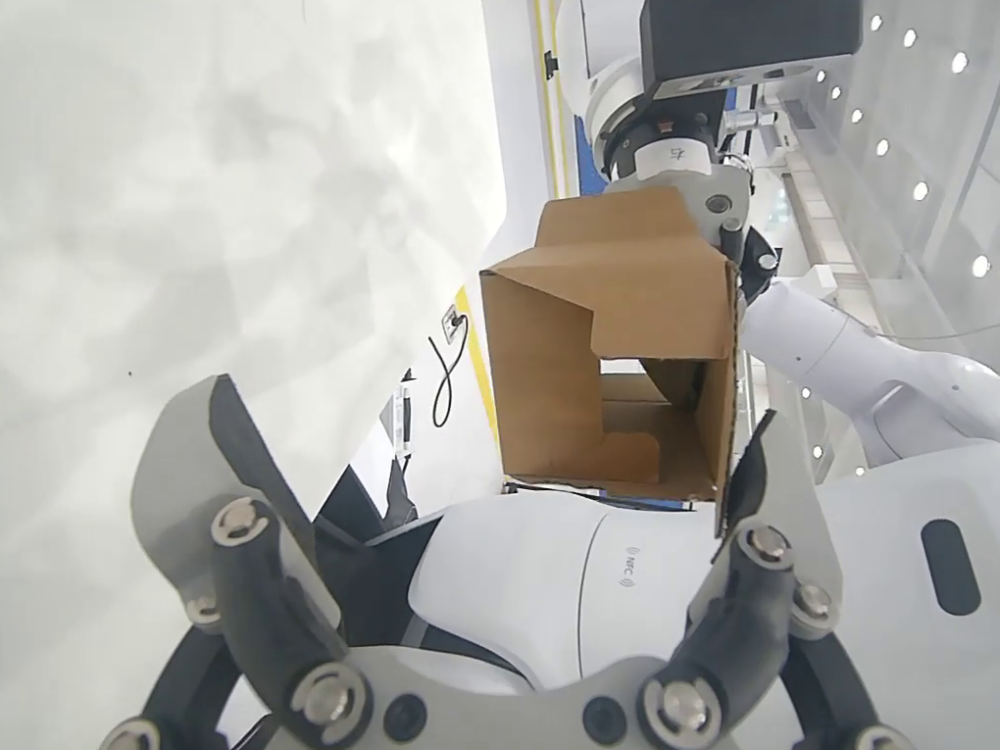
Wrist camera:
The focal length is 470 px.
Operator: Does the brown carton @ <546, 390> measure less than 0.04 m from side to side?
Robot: Nope.
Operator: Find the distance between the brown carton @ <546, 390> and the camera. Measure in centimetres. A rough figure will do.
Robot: 17
